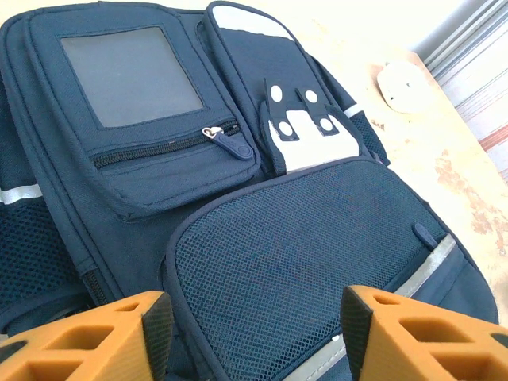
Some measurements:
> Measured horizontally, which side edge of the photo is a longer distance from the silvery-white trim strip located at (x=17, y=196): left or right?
right
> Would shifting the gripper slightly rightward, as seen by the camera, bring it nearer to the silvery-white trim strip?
no
